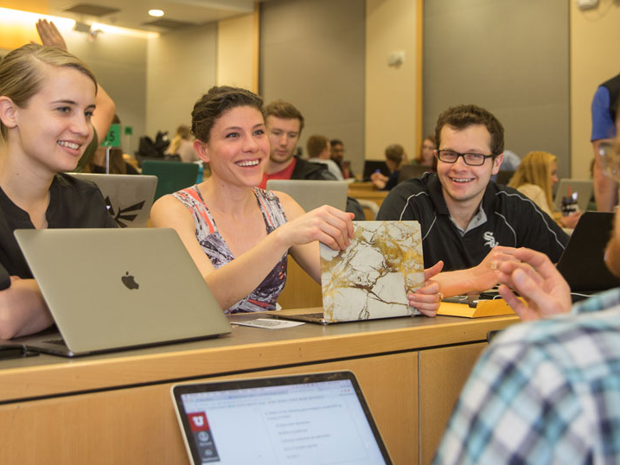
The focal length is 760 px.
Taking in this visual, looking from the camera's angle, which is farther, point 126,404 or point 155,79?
point 155,79

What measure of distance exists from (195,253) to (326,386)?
0.82m

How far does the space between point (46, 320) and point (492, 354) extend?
816 millimetres

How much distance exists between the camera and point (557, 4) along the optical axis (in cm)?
769

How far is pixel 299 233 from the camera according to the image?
4.89 feet

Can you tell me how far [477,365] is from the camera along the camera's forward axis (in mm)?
661

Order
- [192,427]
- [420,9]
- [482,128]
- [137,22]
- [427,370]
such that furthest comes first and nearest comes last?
[137,22] → [420,9] → [482,128] → [427,370] → [192,427]

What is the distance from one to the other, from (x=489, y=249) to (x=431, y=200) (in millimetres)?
242

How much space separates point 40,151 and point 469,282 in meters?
0.97

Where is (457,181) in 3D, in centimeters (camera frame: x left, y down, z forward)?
(-46, -16, 238)

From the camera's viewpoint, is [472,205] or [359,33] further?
[359,33]

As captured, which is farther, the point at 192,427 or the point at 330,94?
the point at 330,94

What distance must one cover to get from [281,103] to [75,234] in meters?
3.57

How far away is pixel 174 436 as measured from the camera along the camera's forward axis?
1032 mm

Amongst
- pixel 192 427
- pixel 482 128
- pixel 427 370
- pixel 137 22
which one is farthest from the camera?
pixel 137 22

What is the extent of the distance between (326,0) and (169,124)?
3773mm

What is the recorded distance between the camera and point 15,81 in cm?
158

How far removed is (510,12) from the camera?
320 inches

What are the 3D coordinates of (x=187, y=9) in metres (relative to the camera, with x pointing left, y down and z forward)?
(1.84, -3.33, 11.32)

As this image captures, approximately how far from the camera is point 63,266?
1.06 metres

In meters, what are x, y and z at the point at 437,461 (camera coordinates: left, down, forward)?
(-0.11, 0.20, 0.68)

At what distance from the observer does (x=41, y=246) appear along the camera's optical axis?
106 cm

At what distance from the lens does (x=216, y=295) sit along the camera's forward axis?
1.69 metres
